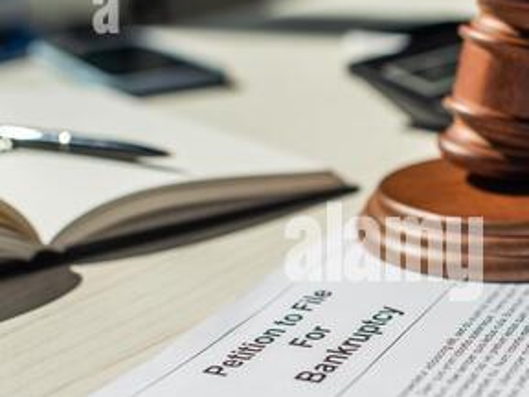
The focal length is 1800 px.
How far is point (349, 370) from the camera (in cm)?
61.2
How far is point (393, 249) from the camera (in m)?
0.694
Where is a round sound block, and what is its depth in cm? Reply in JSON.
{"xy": [509, 223], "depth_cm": 67.7}
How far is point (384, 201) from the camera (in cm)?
70.7
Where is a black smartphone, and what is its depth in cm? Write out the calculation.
Pixel: (125, 63)
Edges: (33, 46), (225, 83)
Span in the image = sqrt((225 - 33)^2 + (83 - 46)^2) = 196 px
Physical span: about 10.7 cm
Depth = focal length * physical span / span in the image = 1800 * 10.7 / 196 = 98.3 cm
